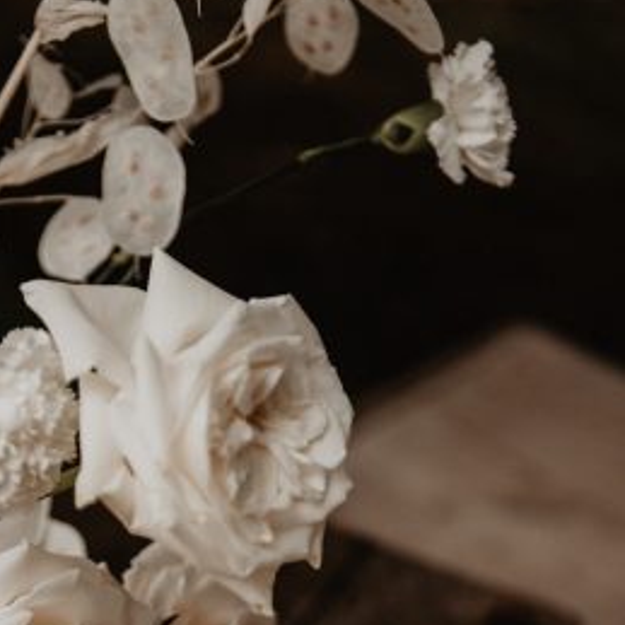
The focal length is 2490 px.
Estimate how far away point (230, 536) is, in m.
0.647
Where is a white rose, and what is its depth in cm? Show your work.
Pixel: (203, 418)
Opposite edges: (88, 285), (317, 561)
Size in the image = sqrt((317 - 88)^2 + (561 - 285)^2) = 359 px
Real size: about 9.4 cm
Distance = focal length * real size / size in the image = 2490 * 9.4 / 359 = 65.2 cm
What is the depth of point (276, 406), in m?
0.658
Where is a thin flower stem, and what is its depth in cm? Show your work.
Pixel: (276, 174)
Opposite edges: (184, 215), (370, 138)
Size in the image = sqrt((370 - 184)^2 + (215 - 138)^2) = 201 px
Real size: about 6.1 cm
Distance = focal length * real size / size in the image = 2490 * 6.1 / 201 = 75.6 cm
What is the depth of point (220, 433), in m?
0.644
